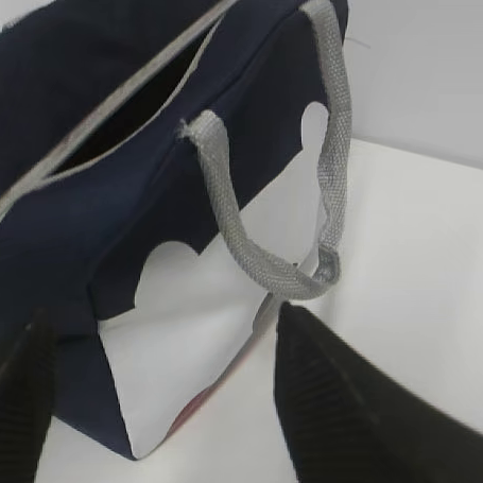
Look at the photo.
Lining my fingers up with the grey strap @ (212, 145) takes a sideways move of 0.8 in right.
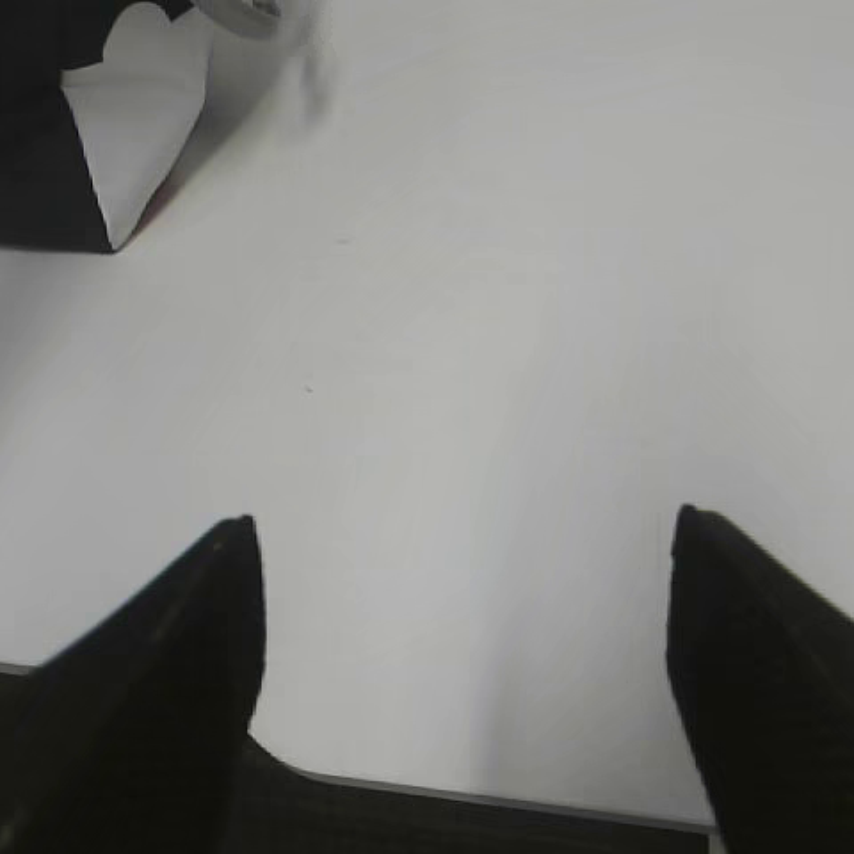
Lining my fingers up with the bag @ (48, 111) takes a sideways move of 7.6 in left.
